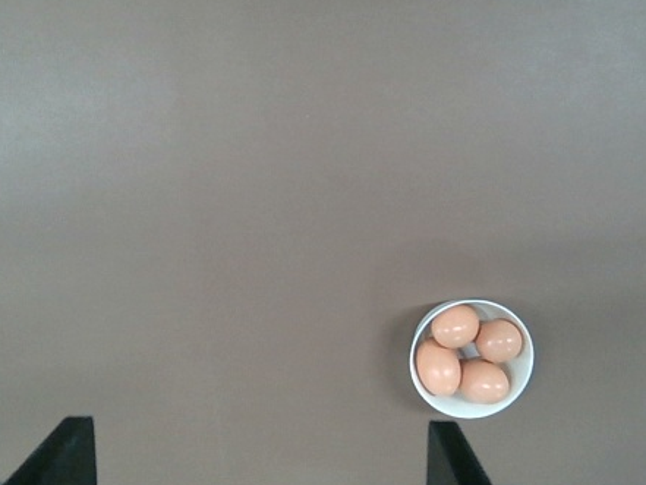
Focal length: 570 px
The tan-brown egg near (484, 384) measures 4.3 cm across.
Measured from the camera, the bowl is 54.5 cm away.
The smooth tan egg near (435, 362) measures 4.2 cm across.
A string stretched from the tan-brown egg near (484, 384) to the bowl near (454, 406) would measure 4.2 cm.
